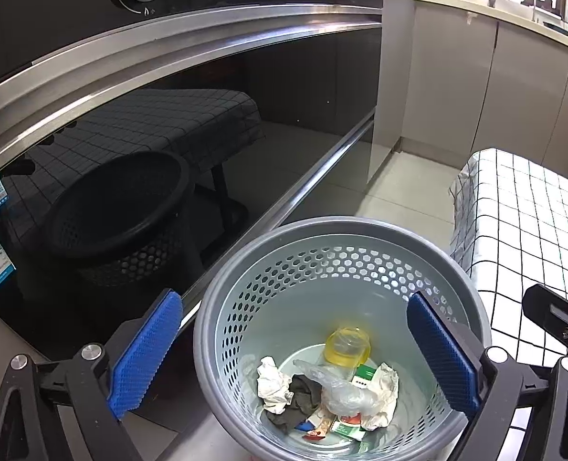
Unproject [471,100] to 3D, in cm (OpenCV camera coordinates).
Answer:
(78.3, -53.3, 95.1)

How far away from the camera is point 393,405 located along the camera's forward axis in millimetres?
336

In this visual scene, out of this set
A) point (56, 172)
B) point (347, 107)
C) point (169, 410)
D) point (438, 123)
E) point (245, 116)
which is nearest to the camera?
point (56, 172)

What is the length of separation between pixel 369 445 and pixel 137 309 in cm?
35.3

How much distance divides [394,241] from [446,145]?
111.1 centimetres

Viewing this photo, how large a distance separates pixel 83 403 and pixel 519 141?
4.653 feet

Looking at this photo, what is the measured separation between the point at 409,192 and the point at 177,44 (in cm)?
105.5

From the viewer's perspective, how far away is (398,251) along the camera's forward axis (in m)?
0.311

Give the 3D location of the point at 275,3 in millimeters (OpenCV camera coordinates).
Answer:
(-14, -274, 276)

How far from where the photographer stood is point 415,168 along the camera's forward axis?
3.946 ft

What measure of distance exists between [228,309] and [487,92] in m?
1.248

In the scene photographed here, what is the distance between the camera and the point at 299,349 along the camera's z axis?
0.468m

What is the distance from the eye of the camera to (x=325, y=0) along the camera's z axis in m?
0.354

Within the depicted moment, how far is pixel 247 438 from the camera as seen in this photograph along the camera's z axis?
0.536ft

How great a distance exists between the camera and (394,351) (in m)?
0.384

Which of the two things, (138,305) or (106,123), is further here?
(138,305)

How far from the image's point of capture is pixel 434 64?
951 mm

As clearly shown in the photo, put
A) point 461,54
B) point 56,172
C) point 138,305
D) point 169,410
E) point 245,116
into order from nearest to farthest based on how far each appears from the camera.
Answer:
point 56,172, point 138,305, point 245,116, point 169,410, point 461,54

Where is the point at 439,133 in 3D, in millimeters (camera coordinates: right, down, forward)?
(700, -428, 1134)

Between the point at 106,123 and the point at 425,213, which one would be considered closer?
the point at 106,123

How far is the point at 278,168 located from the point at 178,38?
26.0 cm

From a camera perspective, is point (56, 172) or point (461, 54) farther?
point (461, 54)

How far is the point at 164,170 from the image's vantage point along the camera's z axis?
26.4cm
